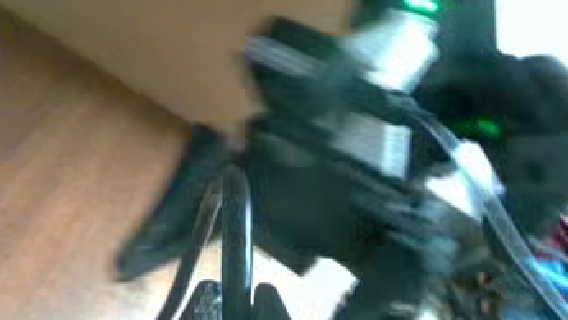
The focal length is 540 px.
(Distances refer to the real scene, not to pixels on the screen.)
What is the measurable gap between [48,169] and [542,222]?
22.12 inches

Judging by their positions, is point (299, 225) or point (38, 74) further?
point (38, 74)

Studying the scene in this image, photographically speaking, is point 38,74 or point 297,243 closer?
point 297,243

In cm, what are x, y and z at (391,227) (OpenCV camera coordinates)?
(4.0, 2.5, 20.8)

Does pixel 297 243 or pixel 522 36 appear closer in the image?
pixel 297 243

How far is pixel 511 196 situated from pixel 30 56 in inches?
28.87

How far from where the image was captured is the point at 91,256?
1.960 ft

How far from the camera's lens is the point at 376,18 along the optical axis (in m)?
0.252

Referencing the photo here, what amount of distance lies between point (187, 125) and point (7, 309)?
1.621 feet

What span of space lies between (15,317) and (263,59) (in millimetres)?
429

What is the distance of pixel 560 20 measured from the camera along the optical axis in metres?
0.930

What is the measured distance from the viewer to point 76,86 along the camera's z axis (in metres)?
0.804

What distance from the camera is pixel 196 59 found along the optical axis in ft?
2.897

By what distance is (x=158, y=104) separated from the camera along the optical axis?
0.921 metres

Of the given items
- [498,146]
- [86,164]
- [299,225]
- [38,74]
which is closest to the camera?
[299,225]

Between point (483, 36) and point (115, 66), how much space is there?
29.26 inches

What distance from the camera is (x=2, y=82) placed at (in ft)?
2.306

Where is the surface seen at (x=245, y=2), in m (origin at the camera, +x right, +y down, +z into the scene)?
(-0.062, -0.250, 0.828)

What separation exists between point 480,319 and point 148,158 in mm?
2330

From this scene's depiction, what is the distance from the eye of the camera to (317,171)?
22.5 centimetres

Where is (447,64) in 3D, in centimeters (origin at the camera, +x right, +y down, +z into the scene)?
(8.0, -4.7, 26.8)

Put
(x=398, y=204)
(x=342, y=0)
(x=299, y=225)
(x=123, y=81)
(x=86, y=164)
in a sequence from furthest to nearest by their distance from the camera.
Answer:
(x=123, y=81) → (x=342, y=0) → (x=86, y=164) → (x=299, y=225) → (x=398, y=204)

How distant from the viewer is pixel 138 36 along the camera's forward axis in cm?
86.2
